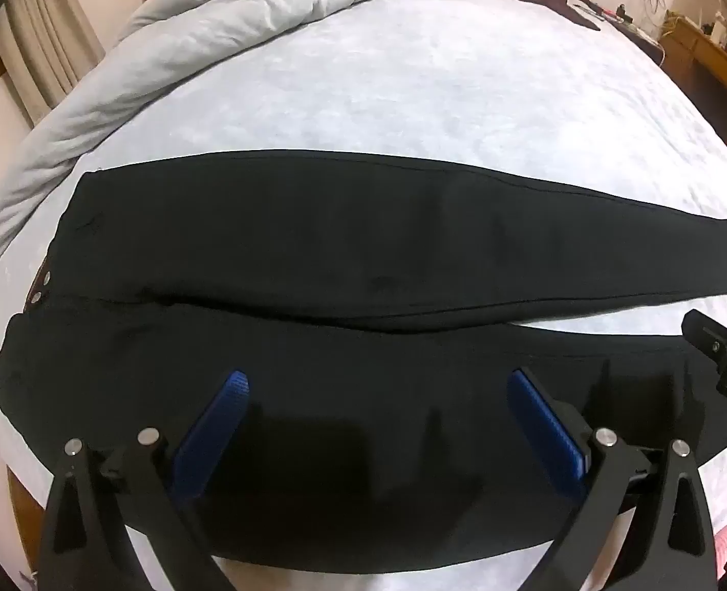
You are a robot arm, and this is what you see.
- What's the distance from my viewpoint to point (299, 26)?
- about 45.7 cm
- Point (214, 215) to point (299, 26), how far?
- about 53.2 cm
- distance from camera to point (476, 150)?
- about 28.1 cm
